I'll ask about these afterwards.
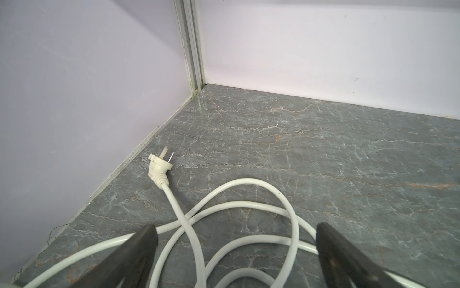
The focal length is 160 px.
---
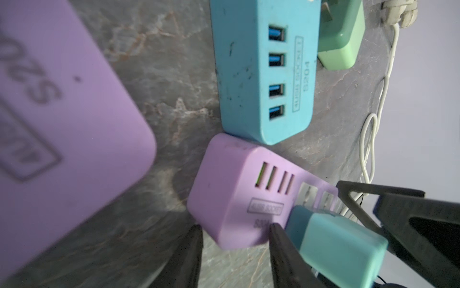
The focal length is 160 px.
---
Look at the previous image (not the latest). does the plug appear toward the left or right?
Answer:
left
